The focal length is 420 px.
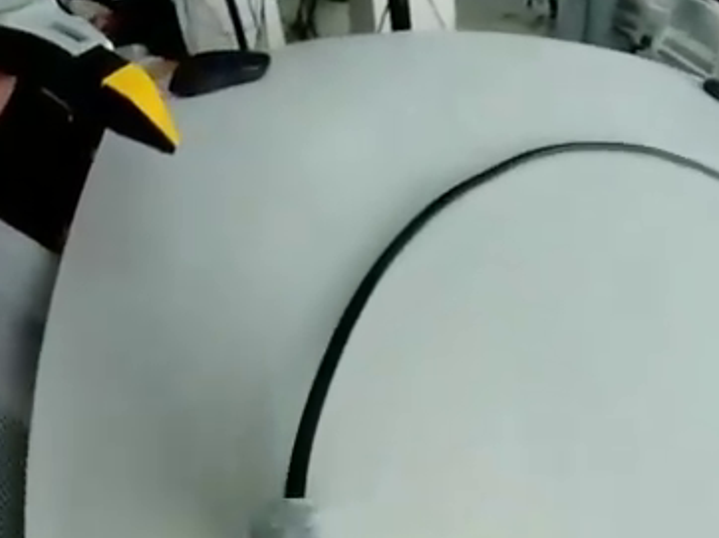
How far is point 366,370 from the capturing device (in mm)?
154

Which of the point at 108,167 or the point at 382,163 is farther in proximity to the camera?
the point at 108,167

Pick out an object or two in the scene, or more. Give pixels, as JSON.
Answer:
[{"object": "thin black cable", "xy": [412, 229]}]

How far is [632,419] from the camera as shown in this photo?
13.7 cm

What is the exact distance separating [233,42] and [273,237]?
158.5cm

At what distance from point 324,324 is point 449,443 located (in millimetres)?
68

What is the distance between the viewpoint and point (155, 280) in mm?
191

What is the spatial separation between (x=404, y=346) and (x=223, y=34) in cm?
165.8

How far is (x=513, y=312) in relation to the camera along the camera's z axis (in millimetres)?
172

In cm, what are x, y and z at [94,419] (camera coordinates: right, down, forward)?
(-10.7, 5.8, 13.8)

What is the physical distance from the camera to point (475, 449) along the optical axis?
0.13 metres

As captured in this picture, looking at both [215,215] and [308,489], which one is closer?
[308,489]

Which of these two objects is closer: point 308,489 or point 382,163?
point 308,489

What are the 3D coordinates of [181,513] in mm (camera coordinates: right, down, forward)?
(-58, 81, 114)

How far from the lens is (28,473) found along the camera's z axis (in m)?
0.12

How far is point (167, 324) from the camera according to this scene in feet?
0.56

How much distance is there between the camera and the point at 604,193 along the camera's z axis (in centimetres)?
23.8

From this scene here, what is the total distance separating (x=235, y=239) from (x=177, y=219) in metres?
0.04
